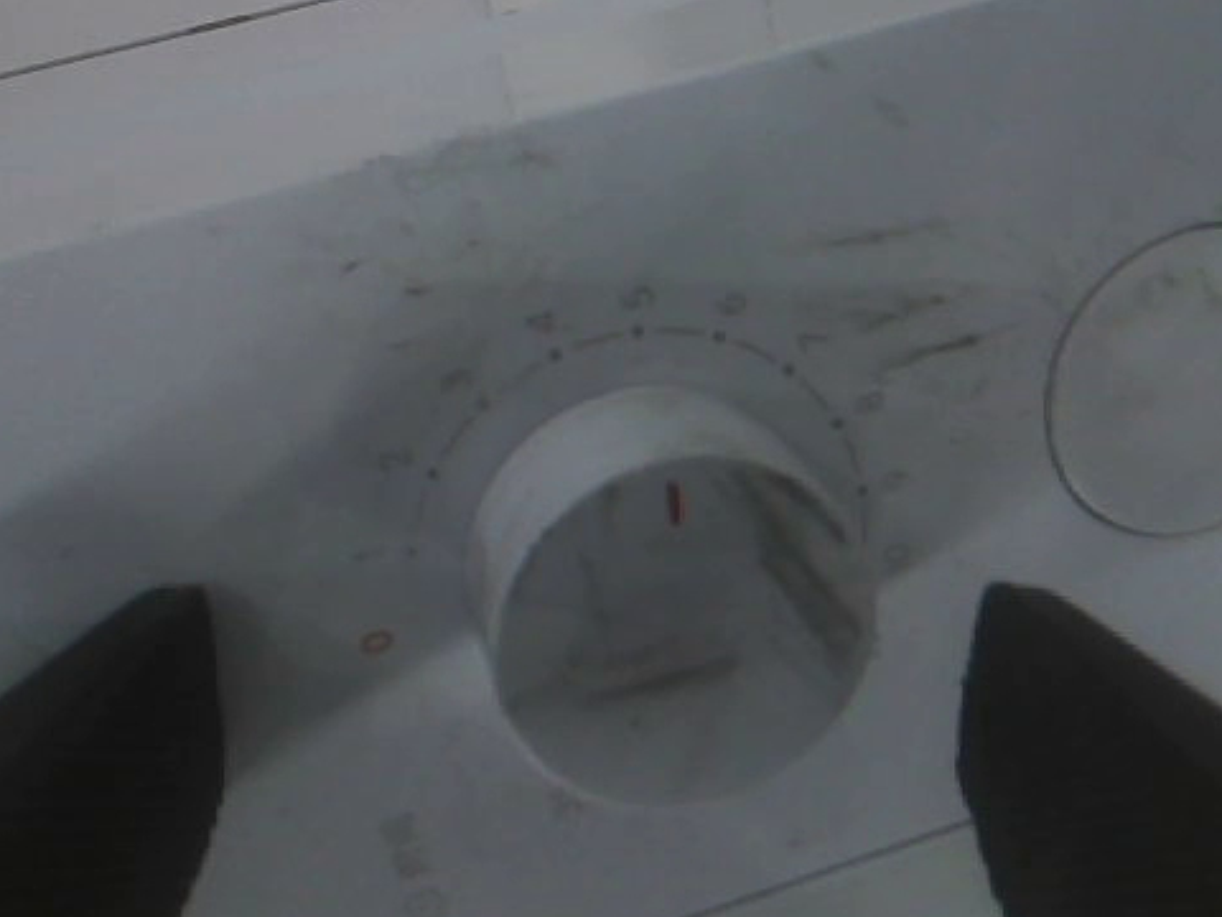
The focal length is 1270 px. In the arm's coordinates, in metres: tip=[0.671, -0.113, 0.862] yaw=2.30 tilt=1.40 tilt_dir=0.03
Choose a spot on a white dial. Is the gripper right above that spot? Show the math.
White dial: pixel (673, 589)
Spot straight below the gripper: (587, 679)
Gap right in the image: about -0.005 m (measured parallel to the ground, though from here the point appears right of the landing spot)
Gap up in the image: about 0.007 m
Image right, in the arm's axes = (cos(yaw), sin(yaw)) = (cos(2.30), sin(2.30)) = (-0.666, 0.746)
Image up, in the arm's axes = (-sin(yaw), cos(yaw)) = (-0.746, -0.666)
Move = gap right * image right + gap up * image up = -0.005 * (-0.666, 0.746) + 0.007 * (-0.746, -0.666) = (-0.002, -0.008) m
Target = tip + move = (0.671, -0.113) + (-0.002, -0.008) = (0.669, -0.121) m
Length of the move = sqrt((-0.002)^2 + (-0.008)^2) = 0.008 m
Lined up (within 0.02 m)? 0.008 < 0.02, so yes
